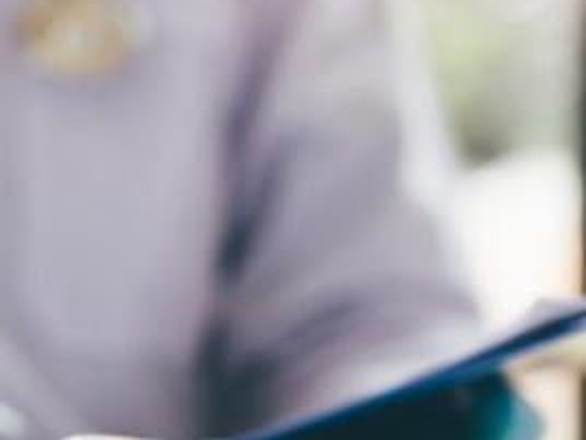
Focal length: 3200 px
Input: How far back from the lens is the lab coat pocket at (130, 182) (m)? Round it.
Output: 0.99 metres.
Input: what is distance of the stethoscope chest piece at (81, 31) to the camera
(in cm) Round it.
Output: 97 centimetres.
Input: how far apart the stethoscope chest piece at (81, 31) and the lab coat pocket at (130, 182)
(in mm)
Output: 50 millimetres.
